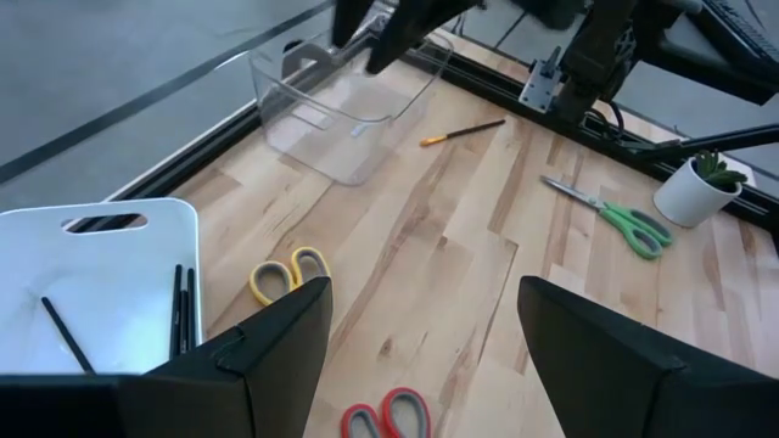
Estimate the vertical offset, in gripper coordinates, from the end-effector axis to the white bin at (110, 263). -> down by 9.5 centimeters
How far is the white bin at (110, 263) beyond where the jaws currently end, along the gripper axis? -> 21.2 centimeters
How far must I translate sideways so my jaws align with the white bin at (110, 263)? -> left by 25.9 centimeters
